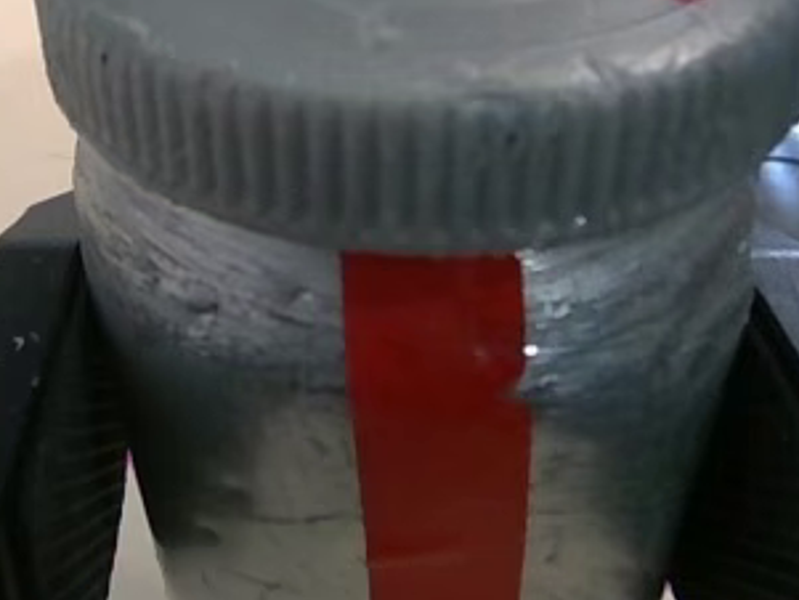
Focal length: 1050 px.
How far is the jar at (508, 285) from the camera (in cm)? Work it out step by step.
Physical size ≈ 4.3 cm
Edges: (91, 285), (749, 285)
Apparent size = 749 - 91 = 658 px
Depth = focal length × physical size / apparent size = 1050 × 4.3 / 658 = 6.9 cm
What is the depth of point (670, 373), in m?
0.06
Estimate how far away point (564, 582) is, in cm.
6.9
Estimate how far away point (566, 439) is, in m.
0.06
